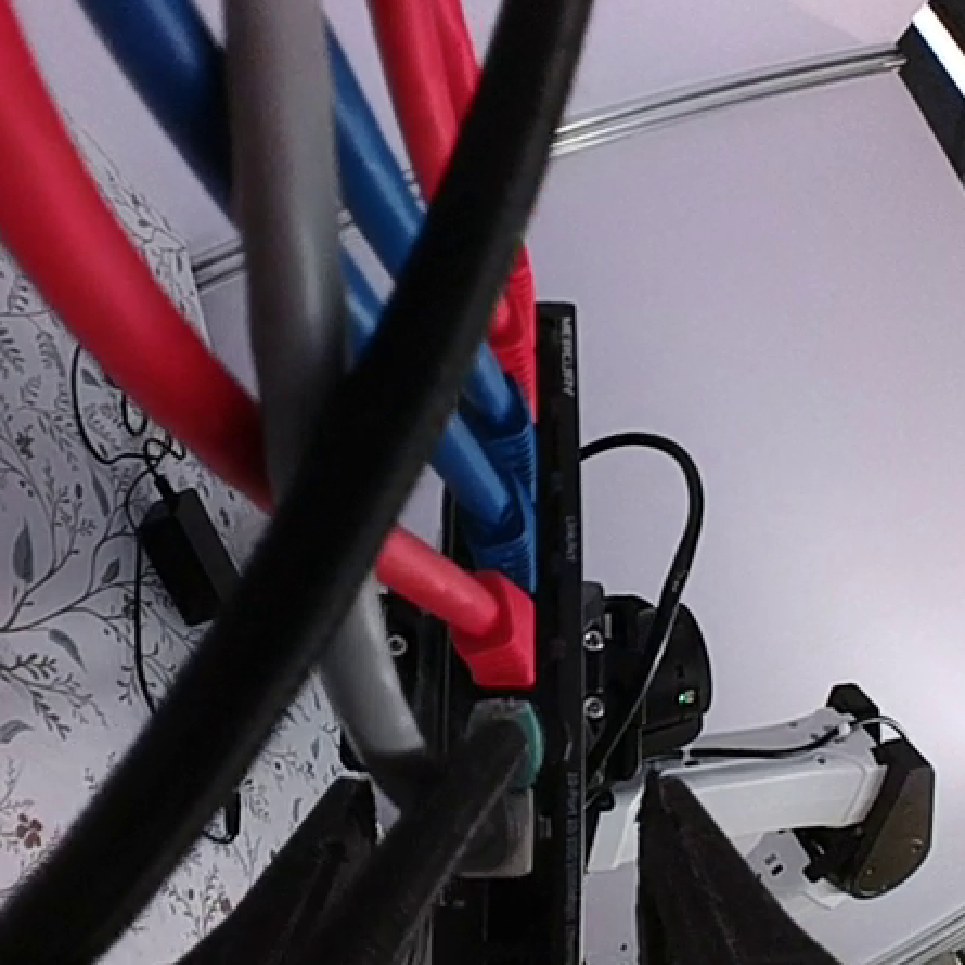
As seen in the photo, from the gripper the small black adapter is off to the left.
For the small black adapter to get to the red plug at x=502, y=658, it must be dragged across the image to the right.
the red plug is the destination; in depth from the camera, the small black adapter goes closer
